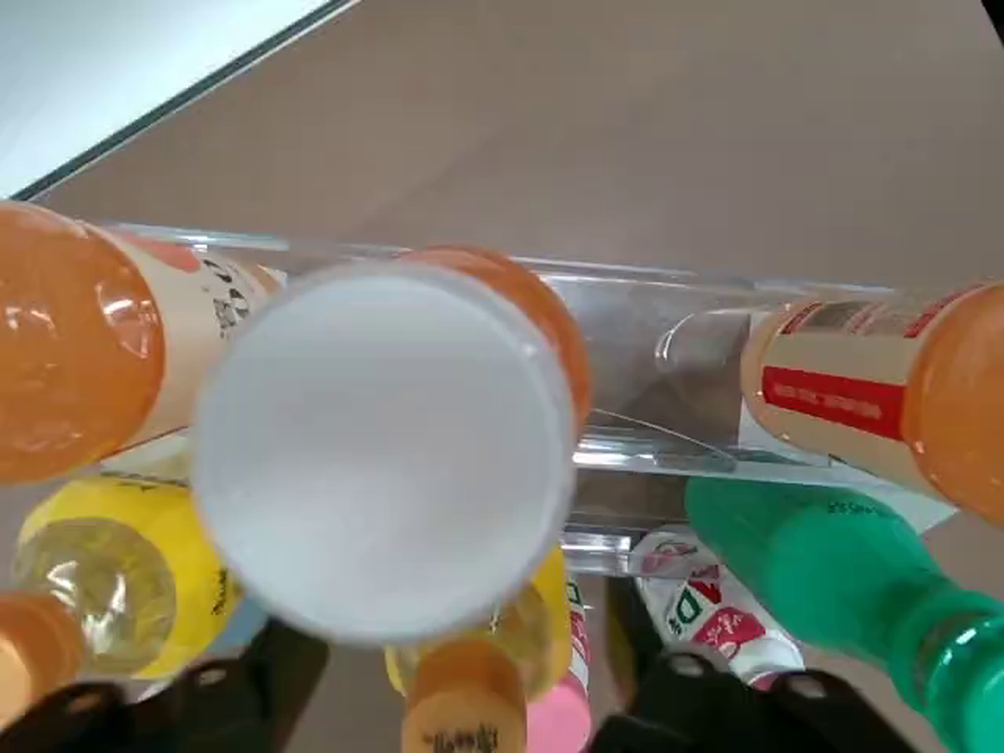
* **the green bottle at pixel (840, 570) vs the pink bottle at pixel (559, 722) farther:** The pink bottle.
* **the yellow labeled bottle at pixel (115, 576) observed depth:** 16.4 cm.
